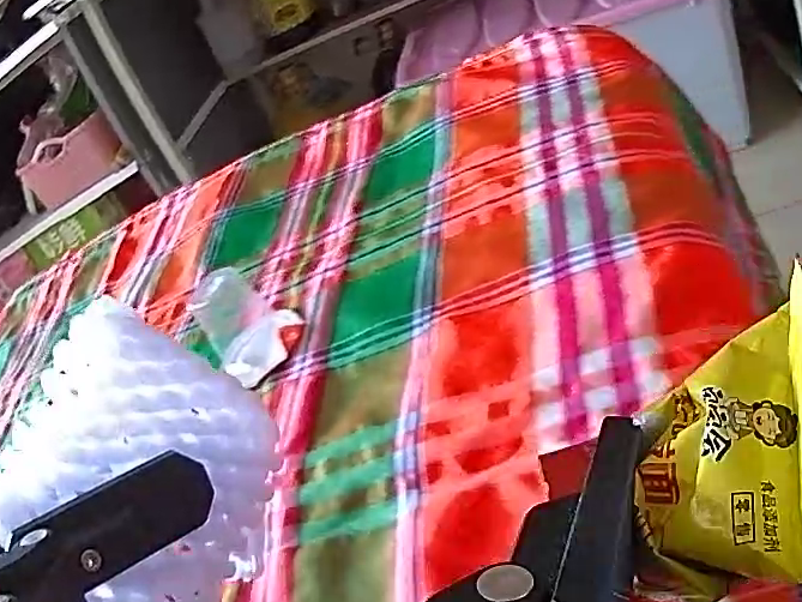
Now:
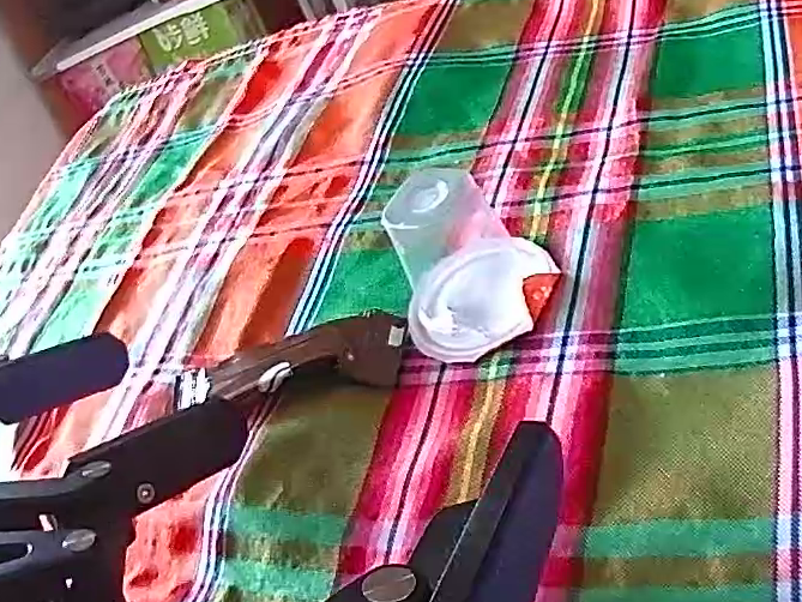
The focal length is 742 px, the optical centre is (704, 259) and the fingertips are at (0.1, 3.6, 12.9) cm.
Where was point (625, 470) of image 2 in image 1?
[329, 418]
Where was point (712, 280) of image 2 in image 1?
[384, 303]
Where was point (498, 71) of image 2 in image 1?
[274, 210]
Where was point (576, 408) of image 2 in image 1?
[306, 392]
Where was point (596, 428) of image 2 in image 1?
[316, 401]
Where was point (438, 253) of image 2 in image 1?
[235, 332]
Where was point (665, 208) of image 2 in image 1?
[363, 269]
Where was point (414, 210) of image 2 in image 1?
[219, 311]
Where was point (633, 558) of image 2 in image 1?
[327, 461]
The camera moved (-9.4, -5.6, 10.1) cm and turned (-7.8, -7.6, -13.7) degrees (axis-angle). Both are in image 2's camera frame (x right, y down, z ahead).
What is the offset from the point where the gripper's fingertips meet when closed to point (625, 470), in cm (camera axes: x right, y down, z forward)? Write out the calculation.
Same point in image 1: (329, 418)
Lens distortion: large, but it has little effect on this depth
With the camera's turn undone = (329, 418) rotated by (7.8, 7.6, 13.7) degrees = (435, 234)
Parallax in y = 234 − 470 = -236 px
Pixels from centre = 234 − 259 = -25 px
Depth = (focal length × move down − pixels from centre × move ahead) ÷ parallax = (742 × (-5.6) − (-25) × 10.1) ÷ (-236) = (-4155.2 − (-252.5)) ÷ (-236) = -3902.7 ÷ (-236) = 16.5 cm
Right of the camera ≈ -1.8 cm
Down from the camera ≈ 4.9 cm
From the fingertips = (right, down, depth) − fingertips = (-1.8, 4.9, 16.5) − (0.1, 3.6, 12.9) = (-1.9, 1.3, 3.6) cm
Between the fingers? no
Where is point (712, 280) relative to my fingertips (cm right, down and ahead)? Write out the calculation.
Same point in image 1: (384, 303)
Lens distortion: too large to triangulate
Depth ≈ 20.2 cm
Right of the camera = (x − centre x) × depth ÷ focal length = (712 − 704) × 20.2 ÷ 742 = 0.2 cm
Down from the camera = (y − centre y) × depth ÷ focal length = (280 − 259) × 20.2 ÷ 742 = 0.6 cm
From the fingertips = (right, down, depth) − fingertips = (0.2, 0.6, 20.2) − (0.1, 3.6, 12.9) = (0.1, -3.0, 7.3) cm
Between the fingers? no
